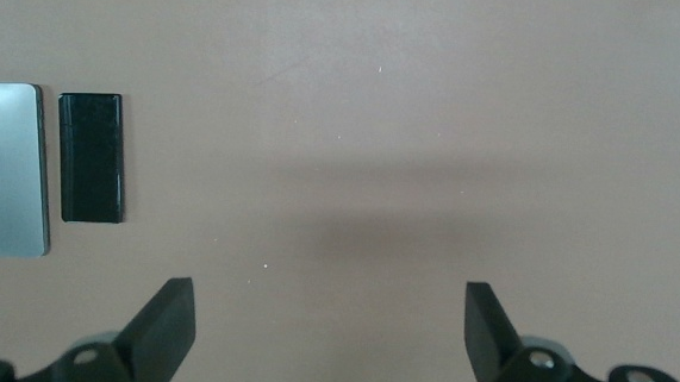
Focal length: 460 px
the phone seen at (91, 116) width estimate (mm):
76
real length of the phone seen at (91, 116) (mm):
157
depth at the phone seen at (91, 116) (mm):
547
